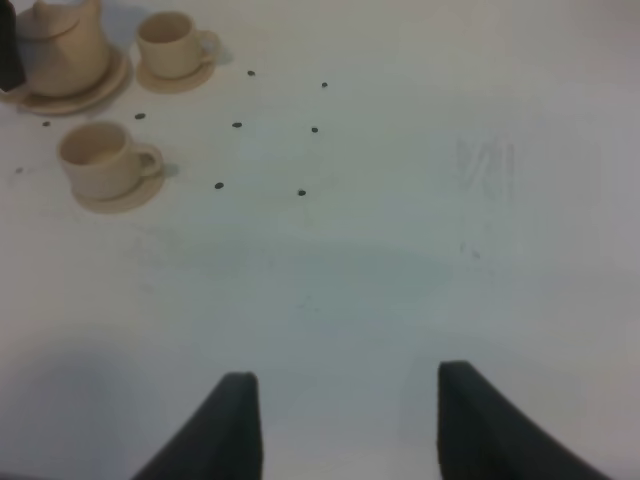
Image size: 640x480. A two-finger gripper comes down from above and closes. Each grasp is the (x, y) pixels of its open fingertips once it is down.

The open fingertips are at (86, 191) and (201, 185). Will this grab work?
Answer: No

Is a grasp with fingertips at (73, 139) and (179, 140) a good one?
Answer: No

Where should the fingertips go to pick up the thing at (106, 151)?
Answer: [[55, 192], [176, 153]]

